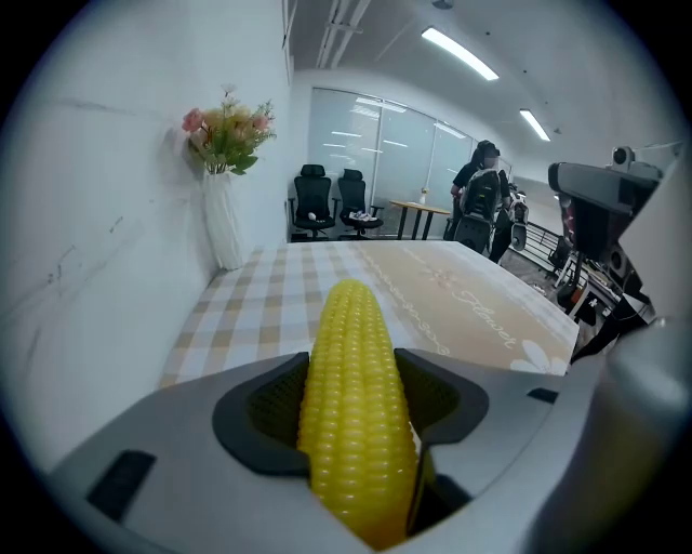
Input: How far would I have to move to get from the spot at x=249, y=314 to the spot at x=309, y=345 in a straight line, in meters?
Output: 0.123 m or so.
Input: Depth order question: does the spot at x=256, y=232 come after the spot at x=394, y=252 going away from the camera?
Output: yep
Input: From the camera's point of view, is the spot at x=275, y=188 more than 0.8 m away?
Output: yep
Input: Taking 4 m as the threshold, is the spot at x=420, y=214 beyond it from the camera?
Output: nope
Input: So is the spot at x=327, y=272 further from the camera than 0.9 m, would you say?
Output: nope
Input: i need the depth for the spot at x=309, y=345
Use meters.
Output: Looks like 0.208 m.
